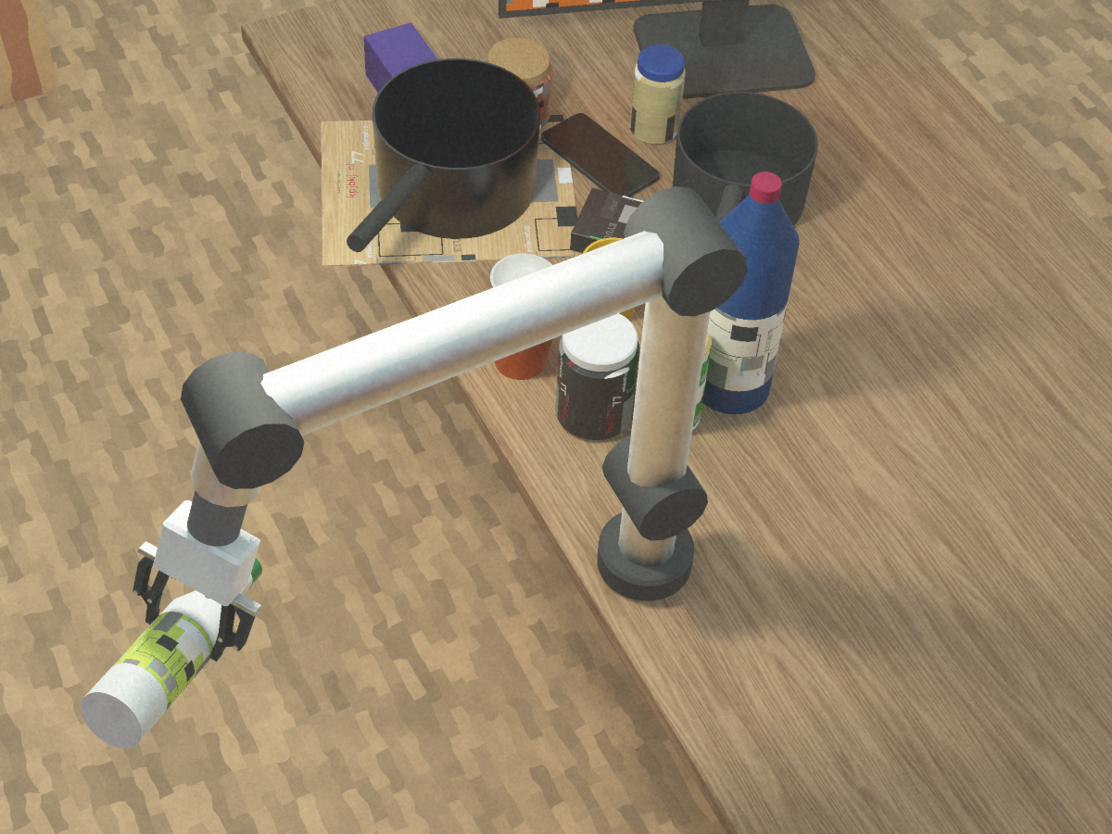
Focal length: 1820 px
For the log: distance between the pot seen at (744, 150) and point (422, 615) (m)?
Answer: Around 0.80 metres.
i need the depth for the pot seen at (744, 150)
[m]
Answer: Around 2.31 metres.
What distance separates the jar seen at (598, 378) from the camera (m)?
Answer: Around 1.92 metres.
Estimate how far from the lens point (511, 45) is. [m]
Answer: Around 2.28 metres.
Of the two, point (314, 209) and the bottle seen at (155, 669), which one is farther back?
Answer: Point (314, 209).
Is it point (422, 615) or point (221, 357) that's farther from the camera?
Answer: Point (422, 615).
How far back from the lens is point (288, 124) (m)?
Answer: Around 3.23 metres.
How far from the camera would you say point (3, 631) is (m)?
Answer: Around 2.53 metres.
